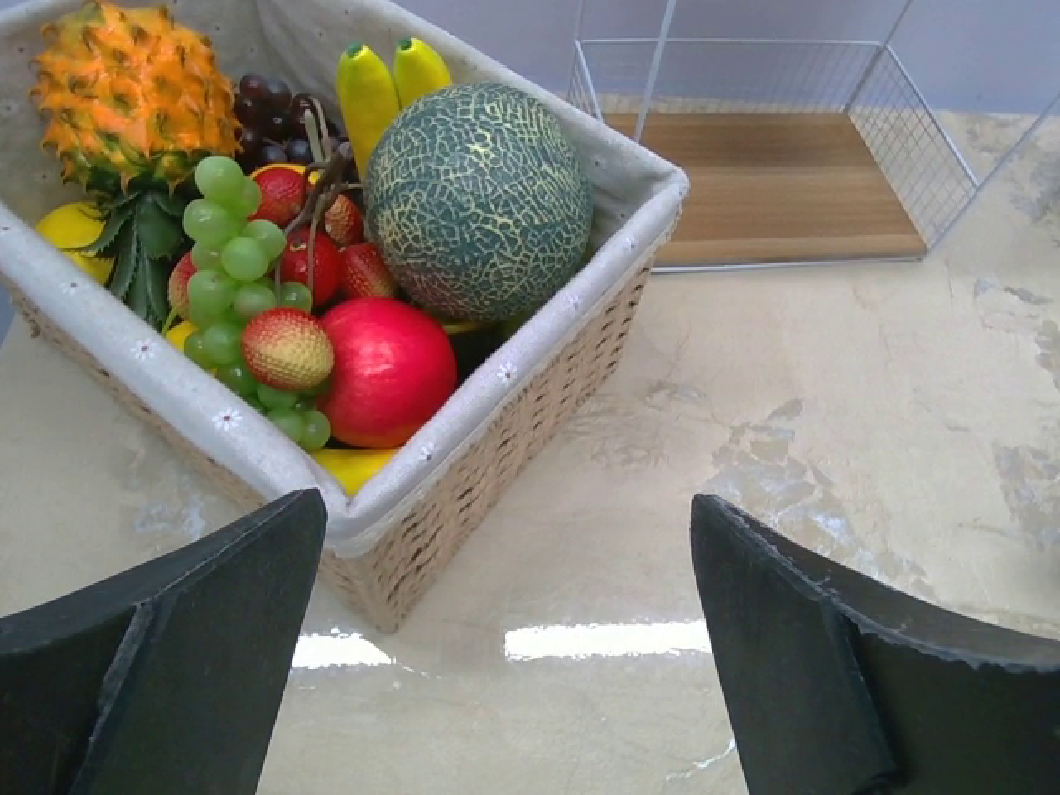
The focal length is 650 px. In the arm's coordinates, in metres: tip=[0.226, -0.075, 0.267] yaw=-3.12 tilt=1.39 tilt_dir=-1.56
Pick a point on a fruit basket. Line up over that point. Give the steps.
Fruit basket: pixel (428, 484)
Spot straight below the gripper: (489, 680)
Gap right in the picture ≈ -0.029 m
Gap up in the picture ≈ 0.049 m
Picture right, in the arm's axes = (cos(yaw), sin(yaw)) = (cos(-3.12), sin(-3.12)) = (-1.000, -0.022)
Picture up, in the arm's axes = (-sin(yaw), cos(yaw)) = (0.022, -1.000)
Move = gap right · picture right + gap up · picture up = -0.029 · (-1.000, -0.022) + 0.049 · (0.022, -1.000) = (0.030, -0.048) m
Target = tip + move = (0.226, -0.075) + (0.030, -0.048) = (0.256, -0.123) m
Distance to move = √(0.030² + (-0.048)²) = 0.057 m
Lined up before moving (within 0.02 m)? 0.057 ≥ 0.02, so no
